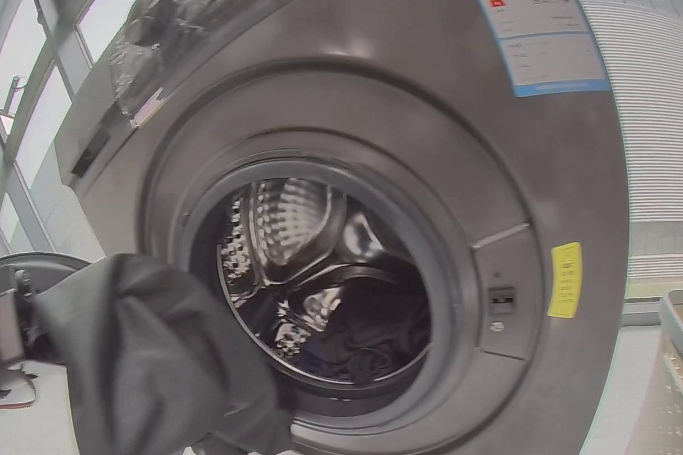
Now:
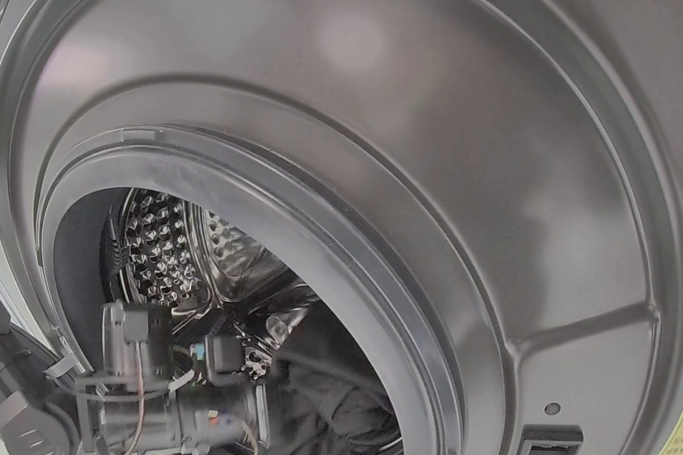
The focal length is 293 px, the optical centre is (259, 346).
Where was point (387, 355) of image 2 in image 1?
[422, 252]
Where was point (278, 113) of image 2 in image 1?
[383, 157]
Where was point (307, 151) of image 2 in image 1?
[393, 172]
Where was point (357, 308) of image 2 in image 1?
[409, 231]
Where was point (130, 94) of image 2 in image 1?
[310, 133]
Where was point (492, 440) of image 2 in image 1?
[473, 294]
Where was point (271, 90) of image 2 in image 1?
[382, 148]
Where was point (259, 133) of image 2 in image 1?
[375, 163]
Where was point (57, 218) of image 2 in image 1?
[225, 190]
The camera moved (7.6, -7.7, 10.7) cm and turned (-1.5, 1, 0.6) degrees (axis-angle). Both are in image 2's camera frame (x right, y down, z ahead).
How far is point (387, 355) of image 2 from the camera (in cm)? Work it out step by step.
In image 1: (422, 252)
Lens distortion: too large to triangulate
Estimated depth ≈ 8.3 cm
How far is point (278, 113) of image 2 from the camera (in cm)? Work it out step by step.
In image 1: (383, 157)
Lens distortion: too large to triangulate
Estimated depth ≈ 6.1 cm
